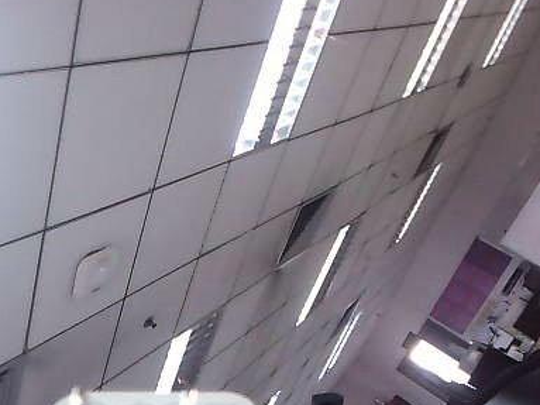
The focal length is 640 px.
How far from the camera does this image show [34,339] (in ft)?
7.952

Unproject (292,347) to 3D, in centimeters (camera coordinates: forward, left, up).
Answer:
(579.7, -20.8, -132.2)

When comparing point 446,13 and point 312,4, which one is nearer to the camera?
point 312,4

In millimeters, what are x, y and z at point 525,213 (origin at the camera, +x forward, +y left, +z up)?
(7398, -2794, -138)

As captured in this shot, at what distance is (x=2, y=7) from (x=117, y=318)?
1662 millimetres

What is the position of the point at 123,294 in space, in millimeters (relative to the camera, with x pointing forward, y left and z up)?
(2831, 661, -413)

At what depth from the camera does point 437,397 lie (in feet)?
24.693

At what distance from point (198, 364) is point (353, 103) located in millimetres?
1922

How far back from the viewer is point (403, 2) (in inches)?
153.11

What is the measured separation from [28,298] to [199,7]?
1.207 meters

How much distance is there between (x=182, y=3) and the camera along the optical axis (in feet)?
7.204

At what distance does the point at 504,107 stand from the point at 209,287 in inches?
199.90

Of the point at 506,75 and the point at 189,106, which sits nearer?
the point at 189,106

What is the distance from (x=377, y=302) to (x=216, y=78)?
540.4 cm

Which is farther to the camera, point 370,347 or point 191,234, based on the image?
point 370,347

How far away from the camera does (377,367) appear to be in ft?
26.111

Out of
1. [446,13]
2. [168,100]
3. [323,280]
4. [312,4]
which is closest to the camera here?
[168,100]

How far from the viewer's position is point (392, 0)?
3737 millimetres

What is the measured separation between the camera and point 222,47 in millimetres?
2531

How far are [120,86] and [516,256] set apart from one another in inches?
244.60

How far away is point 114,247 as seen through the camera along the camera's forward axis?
258.4 centimetres

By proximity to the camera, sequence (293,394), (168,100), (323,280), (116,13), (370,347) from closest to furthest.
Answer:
(116,13)
(168,100)
(323,280)
(293,394)
(370,347)

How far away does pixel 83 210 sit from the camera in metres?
2.281
